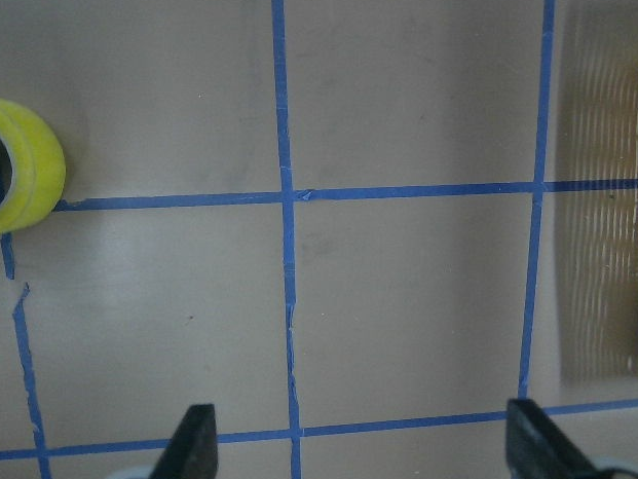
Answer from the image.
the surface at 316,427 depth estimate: 48.5 cm
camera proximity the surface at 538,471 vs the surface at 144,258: the surface at 538,471
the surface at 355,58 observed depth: 41.1 cm
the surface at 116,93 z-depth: 40.0 cm
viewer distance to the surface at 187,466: 11.4 cm
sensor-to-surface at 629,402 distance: 51.4 cm
